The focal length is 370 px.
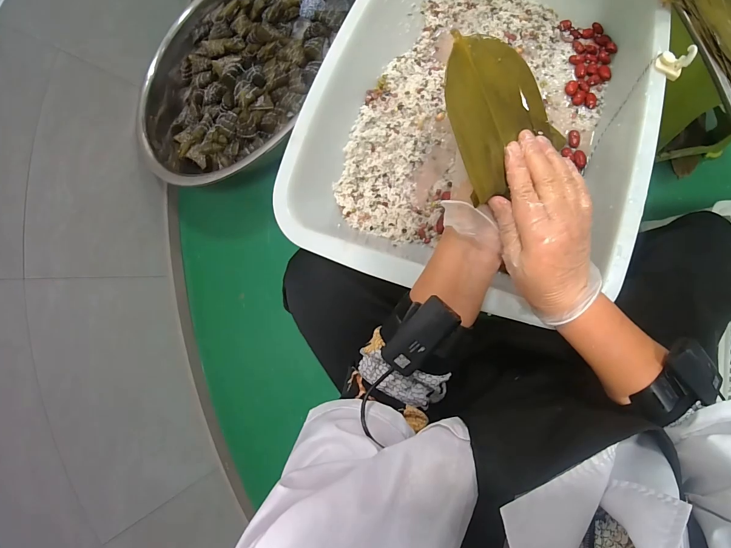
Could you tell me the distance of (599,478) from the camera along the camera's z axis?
0.549 ft

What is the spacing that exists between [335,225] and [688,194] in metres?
0.809

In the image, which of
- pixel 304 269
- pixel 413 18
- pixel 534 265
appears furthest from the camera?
pixel 413 18

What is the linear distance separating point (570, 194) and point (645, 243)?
0.807 feet

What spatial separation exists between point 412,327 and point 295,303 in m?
0.201

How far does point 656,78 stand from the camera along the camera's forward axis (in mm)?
284

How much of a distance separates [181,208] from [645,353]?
49.13 inches

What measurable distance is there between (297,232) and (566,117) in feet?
1.358

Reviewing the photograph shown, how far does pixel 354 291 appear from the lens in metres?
0.428

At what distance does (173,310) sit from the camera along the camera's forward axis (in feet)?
3.497

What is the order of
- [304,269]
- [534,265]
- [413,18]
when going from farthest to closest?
[413,18] → [304,269] → [534,265]

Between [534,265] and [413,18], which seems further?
[413,18]

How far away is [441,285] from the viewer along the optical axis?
319mm

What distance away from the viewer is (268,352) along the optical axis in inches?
41.57

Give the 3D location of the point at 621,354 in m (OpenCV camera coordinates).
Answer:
(0.216, 0.071, 0.260)

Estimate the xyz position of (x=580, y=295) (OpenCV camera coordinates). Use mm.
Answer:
(177, 18, 274)

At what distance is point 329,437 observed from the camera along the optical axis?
0.283 metres

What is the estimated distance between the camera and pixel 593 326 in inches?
10.75

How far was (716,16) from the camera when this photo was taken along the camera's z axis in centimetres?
22.8

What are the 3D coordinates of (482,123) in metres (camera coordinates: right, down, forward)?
(0.084, -0.116, 0.258)

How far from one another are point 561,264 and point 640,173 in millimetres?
168
